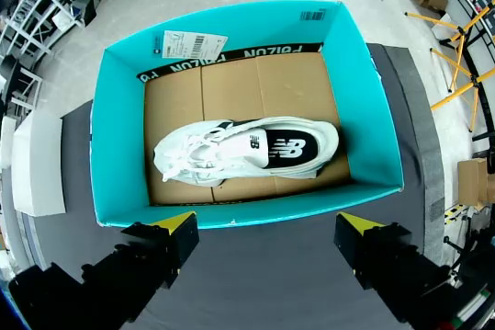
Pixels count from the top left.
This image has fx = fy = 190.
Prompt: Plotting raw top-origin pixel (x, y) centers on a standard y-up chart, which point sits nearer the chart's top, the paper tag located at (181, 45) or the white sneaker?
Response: The white sneaker

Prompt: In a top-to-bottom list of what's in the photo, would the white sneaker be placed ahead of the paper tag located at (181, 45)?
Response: No

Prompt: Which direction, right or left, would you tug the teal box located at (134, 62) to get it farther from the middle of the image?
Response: Left

